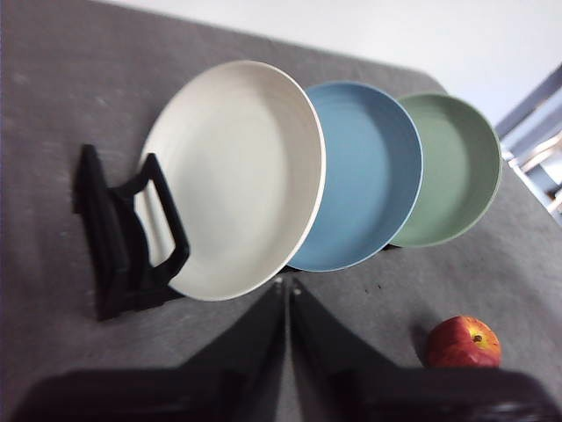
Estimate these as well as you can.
L/R offset from the gripper to the yellow plate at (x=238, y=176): 4.5 cm to the left.
left/right shift for the apple: 18.5 cm to the right.
tool tip to the rack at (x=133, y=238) along axis: 21.8 cm.
required lateral move for the rack: Left.
Up or down in image to aim the gripper at the apple: Down.
